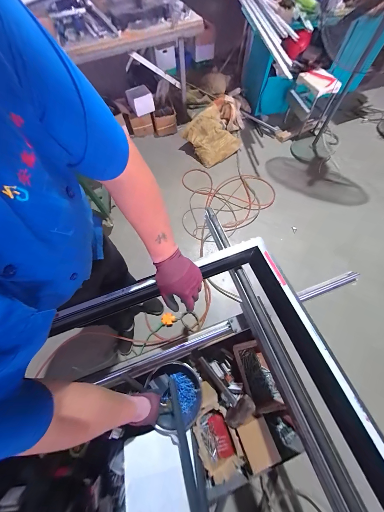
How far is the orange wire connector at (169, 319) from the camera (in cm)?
137.2
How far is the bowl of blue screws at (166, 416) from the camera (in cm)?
70.9
